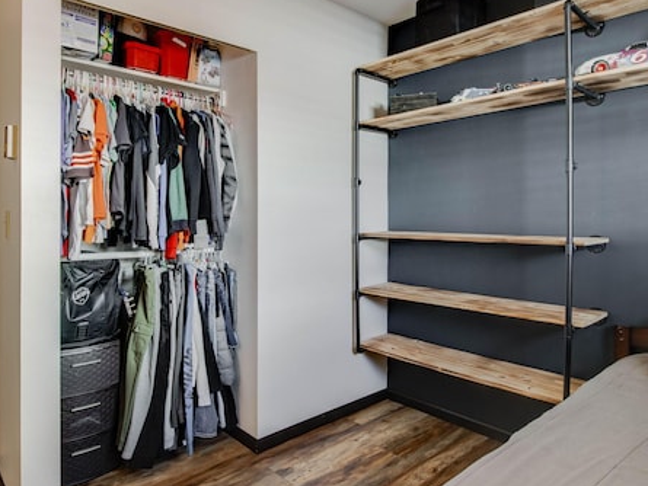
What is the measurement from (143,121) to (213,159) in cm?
38

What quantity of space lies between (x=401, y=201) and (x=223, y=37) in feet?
5.02

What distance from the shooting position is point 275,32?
245 cm

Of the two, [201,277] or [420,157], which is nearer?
[201,277]

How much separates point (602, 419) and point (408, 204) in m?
1.93

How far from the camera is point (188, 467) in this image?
2.34m

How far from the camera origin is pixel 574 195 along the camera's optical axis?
7.48 ft

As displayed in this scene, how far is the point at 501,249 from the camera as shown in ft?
8.50

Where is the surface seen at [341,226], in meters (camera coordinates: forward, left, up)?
(2.86, -0.11, 0.11)

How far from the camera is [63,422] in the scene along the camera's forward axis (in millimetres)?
2082

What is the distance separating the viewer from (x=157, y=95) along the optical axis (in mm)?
2459

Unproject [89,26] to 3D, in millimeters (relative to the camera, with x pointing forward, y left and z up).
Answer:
(2037, 1070, 988)

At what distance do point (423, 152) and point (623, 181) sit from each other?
3.76 feet

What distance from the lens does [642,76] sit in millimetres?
1864

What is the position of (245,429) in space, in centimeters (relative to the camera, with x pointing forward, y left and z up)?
(255, 43, -102)

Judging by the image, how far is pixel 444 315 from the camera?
2.87 m

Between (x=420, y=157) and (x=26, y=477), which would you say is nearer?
(x=26, y=477)

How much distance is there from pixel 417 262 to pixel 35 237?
213cm

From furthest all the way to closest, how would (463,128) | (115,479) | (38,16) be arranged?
1. (463,128)
2. (115,479)
3. (38,16)

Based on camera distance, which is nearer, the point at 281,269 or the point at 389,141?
the point at 281,269

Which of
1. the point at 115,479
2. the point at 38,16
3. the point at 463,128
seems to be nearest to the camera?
the point at 38,16

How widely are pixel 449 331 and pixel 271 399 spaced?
45.0 inches

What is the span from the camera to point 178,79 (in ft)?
7.93
